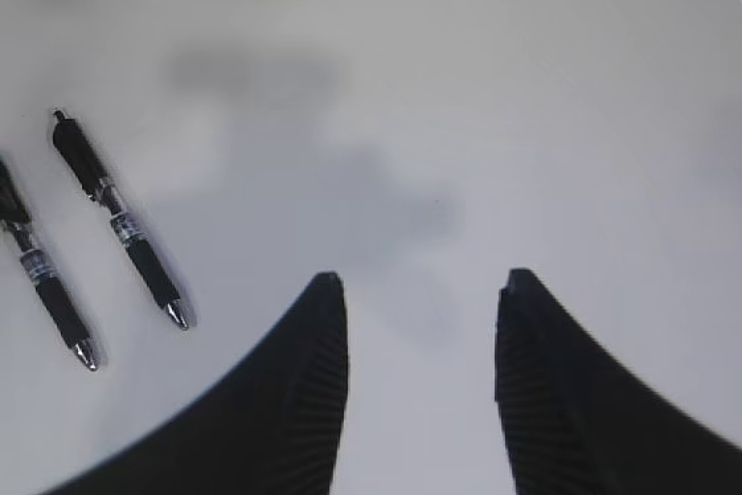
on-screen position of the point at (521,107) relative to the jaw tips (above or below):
above
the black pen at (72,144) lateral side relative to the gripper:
left
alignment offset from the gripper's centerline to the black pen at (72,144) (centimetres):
left: 19.0; down: 7.4
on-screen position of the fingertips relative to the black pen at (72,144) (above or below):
below
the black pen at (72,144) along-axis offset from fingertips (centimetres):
24.1
